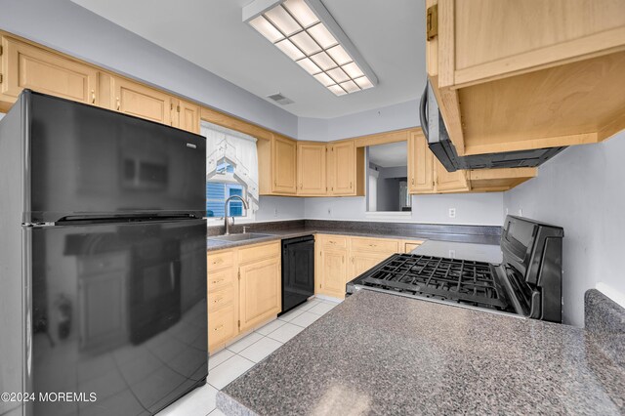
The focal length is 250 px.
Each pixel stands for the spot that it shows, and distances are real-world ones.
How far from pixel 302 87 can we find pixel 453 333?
2.76 meters

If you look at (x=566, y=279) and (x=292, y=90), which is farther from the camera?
(x=292, y=90)

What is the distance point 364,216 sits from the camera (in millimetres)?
3771

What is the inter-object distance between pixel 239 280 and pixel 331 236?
4.54 ft

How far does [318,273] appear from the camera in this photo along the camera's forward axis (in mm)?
3463

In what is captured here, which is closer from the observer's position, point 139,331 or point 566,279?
point 566,279

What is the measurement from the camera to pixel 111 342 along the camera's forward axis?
1.24 m

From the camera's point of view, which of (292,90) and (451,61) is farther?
(292,90)

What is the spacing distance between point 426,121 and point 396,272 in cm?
78

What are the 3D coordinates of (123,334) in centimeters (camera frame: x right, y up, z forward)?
(-95, -64, 128)

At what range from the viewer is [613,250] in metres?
0.63

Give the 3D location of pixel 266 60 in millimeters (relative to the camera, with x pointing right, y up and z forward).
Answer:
(-418, 1333, 2285)

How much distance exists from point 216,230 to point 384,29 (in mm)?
2469

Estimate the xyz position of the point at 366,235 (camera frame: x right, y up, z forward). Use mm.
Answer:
(673, -346, 3150)

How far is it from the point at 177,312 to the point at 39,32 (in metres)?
1.86

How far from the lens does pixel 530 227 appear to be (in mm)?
934

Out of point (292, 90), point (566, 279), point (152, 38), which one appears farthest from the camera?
point (292, 90)

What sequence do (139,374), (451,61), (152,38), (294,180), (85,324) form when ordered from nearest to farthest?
(451,61)
(85,324)
(139,374)
(152,38)
(294,180)

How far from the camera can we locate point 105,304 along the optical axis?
1212 mm

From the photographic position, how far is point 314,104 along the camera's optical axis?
10.7 ft

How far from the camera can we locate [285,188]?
3527 mm

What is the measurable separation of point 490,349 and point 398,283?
50 cm

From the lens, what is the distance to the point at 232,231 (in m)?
3.06
